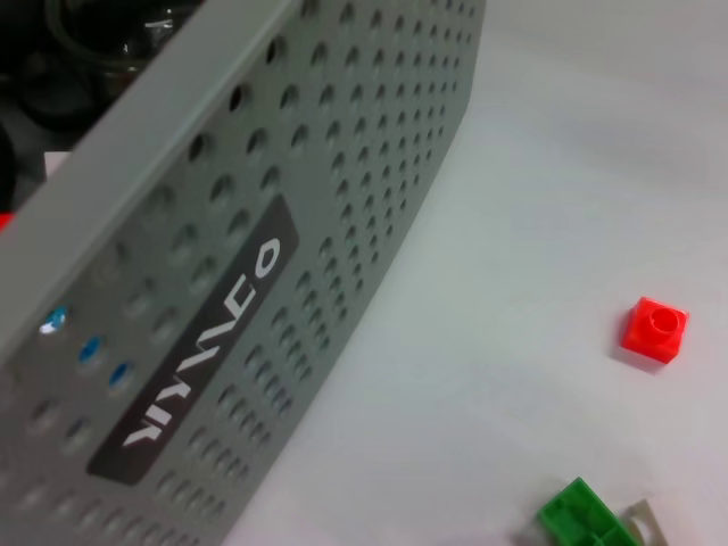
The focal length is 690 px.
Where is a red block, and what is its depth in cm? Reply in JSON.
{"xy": [656, 330], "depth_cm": 22.2}
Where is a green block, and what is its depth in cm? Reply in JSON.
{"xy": [582, 518], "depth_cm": 20.0}
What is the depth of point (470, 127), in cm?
27.0
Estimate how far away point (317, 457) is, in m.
0.220
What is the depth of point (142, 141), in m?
0.081
